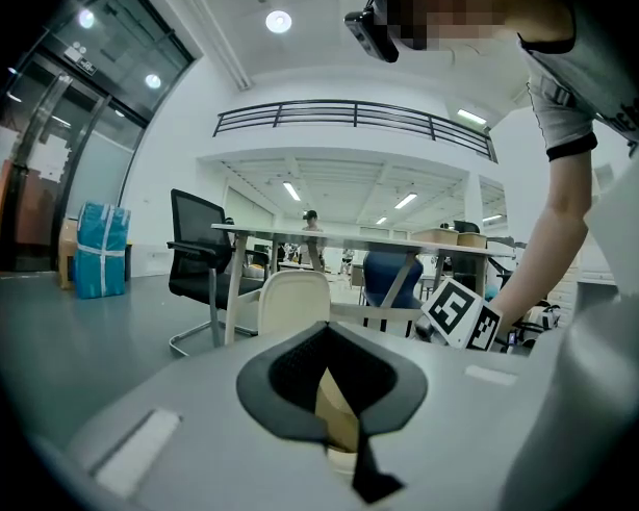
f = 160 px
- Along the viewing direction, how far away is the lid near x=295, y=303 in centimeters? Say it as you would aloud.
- thirty-five centimetres
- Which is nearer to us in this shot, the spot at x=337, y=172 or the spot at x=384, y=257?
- the spot at x=384, y=257
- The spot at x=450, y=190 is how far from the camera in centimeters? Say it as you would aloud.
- two hundred ninety-four centimetres
